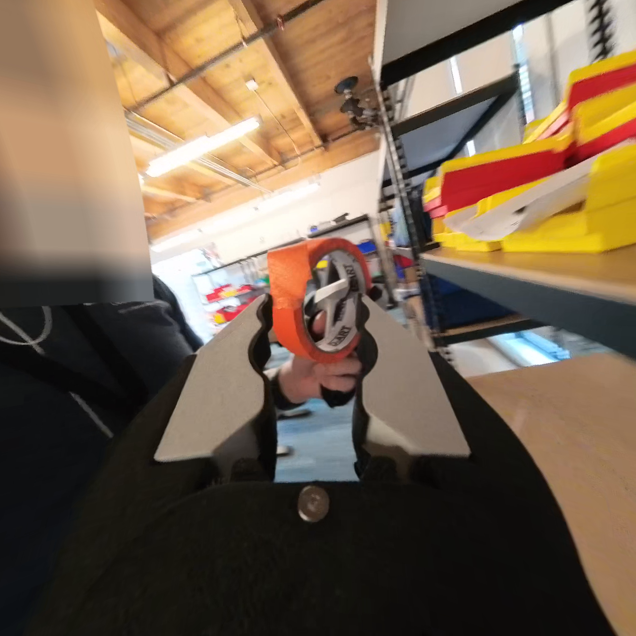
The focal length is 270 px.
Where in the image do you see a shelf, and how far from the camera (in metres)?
[537,282], 0.304 metres

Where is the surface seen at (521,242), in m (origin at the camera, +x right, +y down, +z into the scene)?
(0.313, -0.116, 0.410)

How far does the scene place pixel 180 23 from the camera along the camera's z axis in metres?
2.240

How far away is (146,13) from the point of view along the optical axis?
2090 millimetres

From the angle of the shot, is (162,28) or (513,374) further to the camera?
(162,28)

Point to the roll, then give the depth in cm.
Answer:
(292, 296), 16.6 cm

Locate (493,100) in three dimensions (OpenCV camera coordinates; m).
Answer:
(0.907, -1.117, 1.373)

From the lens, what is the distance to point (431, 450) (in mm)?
63

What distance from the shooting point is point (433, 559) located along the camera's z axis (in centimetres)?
4.3

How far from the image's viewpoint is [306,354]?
19.0cm

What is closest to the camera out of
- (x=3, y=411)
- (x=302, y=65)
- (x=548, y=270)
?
(x=3, y=411)

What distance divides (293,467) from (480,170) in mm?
1909

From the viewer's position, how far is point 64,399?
0.653 feet

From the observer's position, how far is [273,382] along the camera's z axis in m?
0.361

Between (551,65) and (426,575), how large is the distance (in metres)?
1.657

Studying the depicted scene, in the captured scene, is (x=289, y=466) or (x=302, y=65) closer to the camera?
(x=289, y=466)

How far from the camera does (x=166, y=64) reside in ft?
7.540

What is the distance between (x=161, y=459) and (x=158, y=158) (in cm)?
294.2

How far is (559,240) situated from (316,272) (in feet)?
1.003
